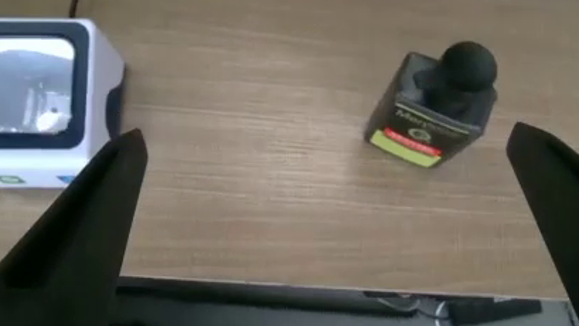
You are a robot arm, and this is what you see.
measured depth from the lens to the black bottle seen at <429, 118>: 28.8 cm
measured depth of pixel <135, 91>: 38.8 cm
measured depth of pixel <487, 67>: 24.9 cm
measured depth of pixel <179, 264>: 35.4 cm
